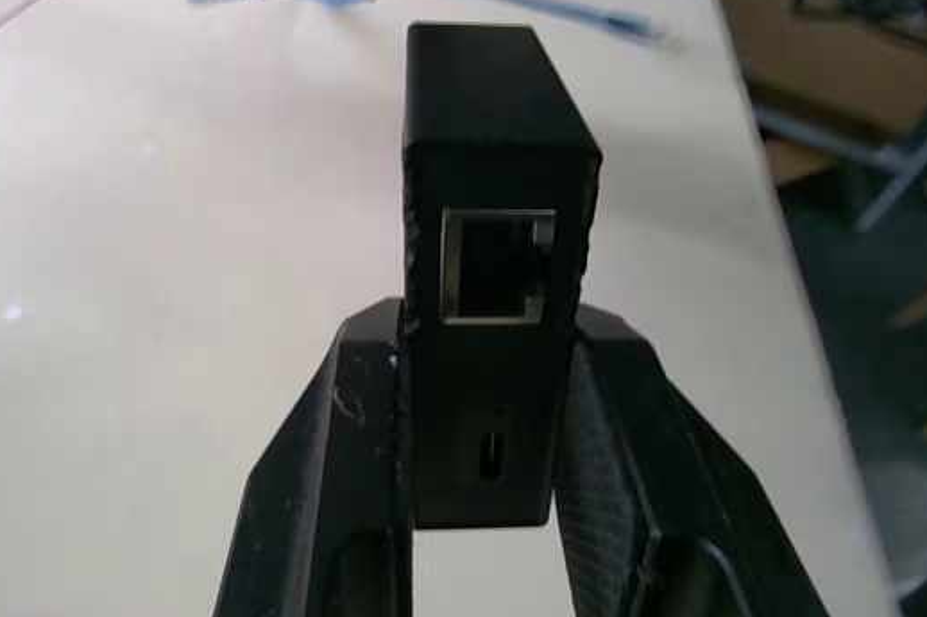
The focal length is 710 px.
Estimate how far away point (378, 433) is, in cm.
6.7
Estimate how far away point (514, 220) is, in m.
0.08
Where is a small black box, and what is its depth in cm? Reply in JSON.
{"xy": [501, 152], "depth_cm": 7.6}
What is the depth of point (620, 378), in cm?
7.4
